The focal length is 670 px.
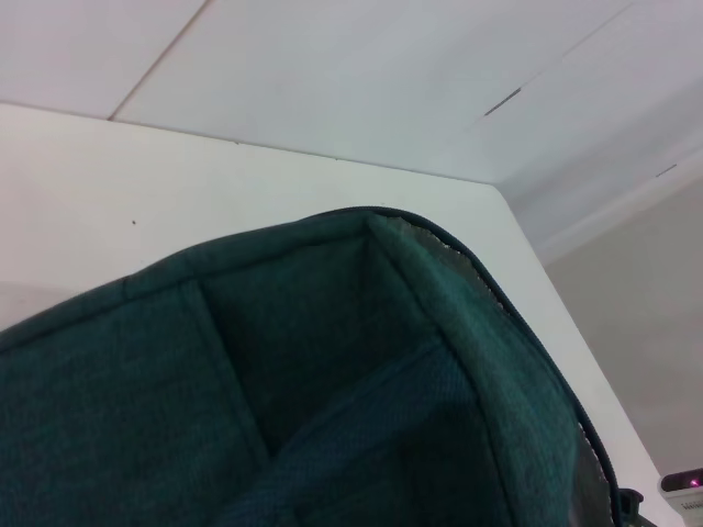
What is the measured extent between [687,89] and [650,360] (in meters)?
0.928

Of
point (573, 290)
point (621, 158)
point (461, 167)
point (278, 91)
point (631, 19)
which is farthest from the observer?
point (573, 290)

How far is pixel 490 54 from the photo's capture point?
0.583 meters

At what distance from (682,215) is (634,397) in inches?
18.10

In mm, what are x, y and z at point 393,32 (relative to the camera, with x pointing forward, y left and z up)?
(491, -36, 171)

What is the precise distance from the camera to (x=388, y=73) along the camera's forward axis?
542 millimetres

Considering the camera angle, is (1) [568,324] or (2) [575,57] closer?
(2) [575,57]

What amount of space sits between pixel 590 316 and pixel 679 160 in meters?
0.550

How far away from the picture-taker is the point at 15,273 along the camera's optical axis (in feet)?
1.137

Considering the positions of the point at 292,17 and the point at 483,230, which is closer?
the point at 292,17

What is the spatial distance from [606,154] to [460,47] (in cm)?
56.6

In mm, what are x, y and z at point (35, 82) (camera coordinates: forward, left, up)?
(389, 177, 106)

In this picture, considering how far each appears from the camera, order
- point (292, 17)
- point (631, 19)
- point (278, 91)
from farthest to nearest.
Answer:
point (631, 19)
point (278, 91)
point (292, 17)

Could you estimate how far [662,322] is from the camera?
1.624 meters

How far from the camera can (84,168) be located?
1.361ft

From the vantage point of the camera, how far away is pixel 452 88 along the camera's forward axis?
0.613 metres

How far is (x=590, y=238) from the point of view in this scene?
168.7 centimetres

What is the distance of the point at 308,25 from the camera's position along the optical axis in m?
0.444

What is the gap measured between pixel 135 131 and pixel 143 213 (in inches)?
2.76

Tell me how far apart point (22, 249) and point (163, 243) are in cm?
9.4

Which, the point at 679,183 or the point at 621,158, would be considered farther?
the point at 679,183

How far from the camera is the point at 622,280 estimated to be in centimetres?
167.4

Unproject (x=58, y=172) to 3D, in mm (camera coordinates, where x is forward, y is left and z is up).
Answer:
(399, 169, 55)
